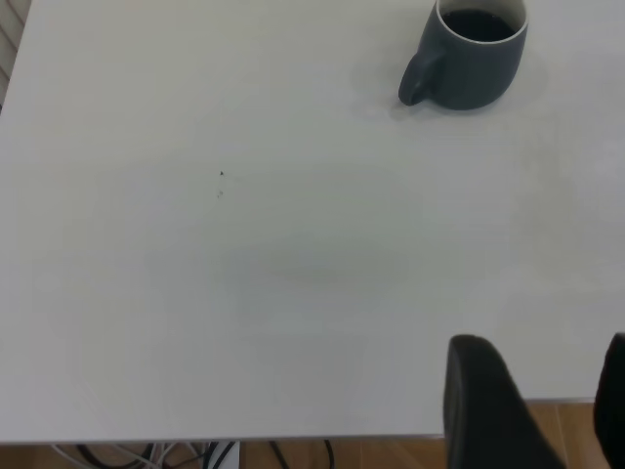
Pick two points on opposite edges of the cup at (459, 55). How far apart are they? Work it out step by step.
Actual size ≈ 9.3 cm
Endpoints: (414, 55), (521, 55)
Size in the image = 521 - 414 = 107 px
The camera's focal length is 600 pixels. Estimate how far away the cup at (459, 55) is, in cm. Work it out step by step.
Distance from the camera = focal length · actual size / size in the image = 600 · 9.3 / 107 = 52.1 cm
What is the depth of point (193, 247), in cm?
52.4
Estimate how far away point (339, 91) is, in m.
0.60
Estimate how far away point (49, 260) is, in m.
0.52
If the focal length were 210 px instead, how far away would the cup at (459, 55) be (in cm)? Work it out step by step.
Distance from the camera = focal length · actual size / size in the image = 210 · 9.3 / 107 = 18.3 cm
